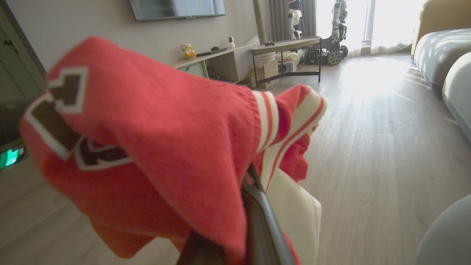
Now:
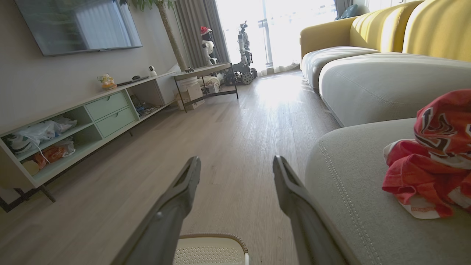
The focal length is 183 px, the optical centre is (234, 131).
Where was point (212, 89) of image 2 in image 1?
[289, 67]
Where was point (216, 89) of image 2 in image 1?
[294, 68]
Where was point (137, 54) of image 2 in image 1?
[219, 23]
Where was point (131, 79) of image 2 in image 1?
[210, 50]
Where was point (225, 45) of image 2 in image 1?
[315, 15]
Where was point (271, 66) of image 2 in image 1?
[367, 45]
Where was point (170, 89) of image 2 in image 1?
[246, 63]
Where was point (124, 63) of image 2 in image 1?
[205, 32]
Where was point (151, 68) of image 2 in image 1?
[230, 39]
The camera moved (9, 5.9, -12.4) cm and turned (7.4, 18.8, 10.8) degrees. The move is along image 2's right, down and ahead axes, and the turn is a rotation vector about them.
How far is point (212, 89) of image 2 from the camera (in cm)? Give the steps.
Same point in image 1: (289, 67)
Lens distortion: small
Without the rotation = (289, 67) rotated by (-7.4, -18.8, -10.8) degrees = (217, 91)
Shift in x = 217 - 212 = 5 px, too small to triangulate
Depth ≈ 286.5 cm
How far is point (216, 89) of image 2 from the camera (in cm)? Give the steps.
Same point in image 1: (294, 68)
Lens distortion: small
Without the rotation = (294, 68) rotated by (-7.4, -18.8, -10.8) degrees = (222, 92)
Shift in x = 222 - 216 = 6 px, too small to triangulate
Depth ≈ 293.3 cm
